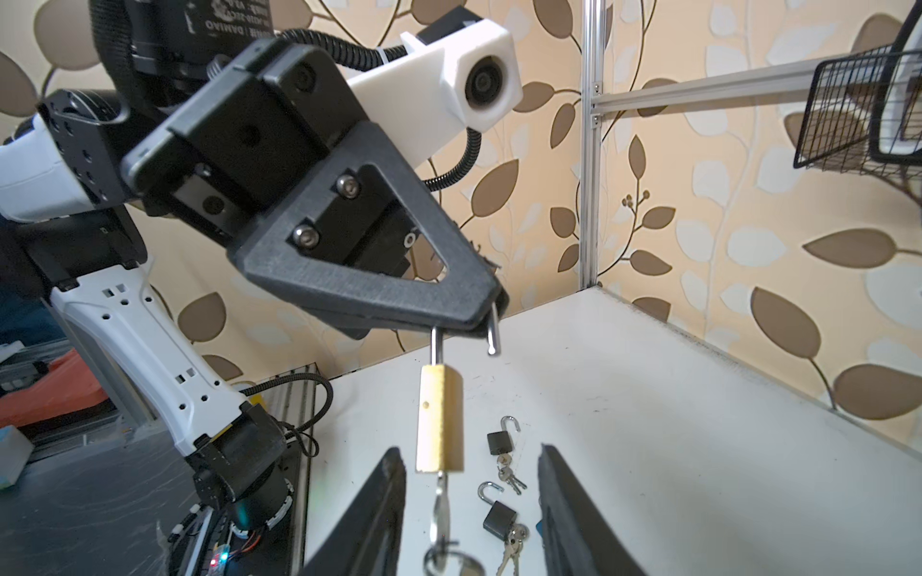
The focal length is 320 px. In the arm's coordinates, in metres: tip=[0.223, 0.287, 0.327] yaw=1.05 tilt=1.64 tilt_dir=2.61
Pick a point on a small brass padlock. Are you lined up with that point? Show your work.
Small brass padlock: at (438, 419)
Going straight down, the gripper lands at: (469, 464)
Error right in the image ≈ -0.005 m
Error up in the image ≈ -0.005 m, ignoring height (the point only appears above the landing spot because of the viewpoint)
Image right, in the arm's axes = (cos(yaw), sin(yaw)) = (cos(1.05), sin(1.05)) = (0.498, 0.867)
Image up, in the arm's axes = (-sin(yaw), cos(yaw)) = (-0.867, 0.498)
Move = error right · image right + error up · image up = -0.005 · (0.498, 0.867) + (-0.005) · (-0.867, 0.498) = (0.002, -0.007) m
Goal = tip + move = (0.223, 0.287) + (0.002, -0.007) = (0.225, 0.280) m
Length of the move = √(0.002² + (-0.007)²) = 0.007 m
Lined up (within 0.02 m)? 0.007 < 0.02, so yes
